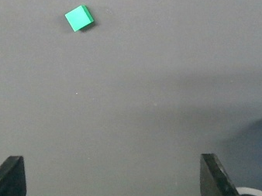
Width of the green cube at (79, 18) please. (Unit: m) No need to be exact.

approximately 0.04 m

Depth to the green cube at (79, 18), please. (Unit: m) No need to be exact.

approximately 0.55 m

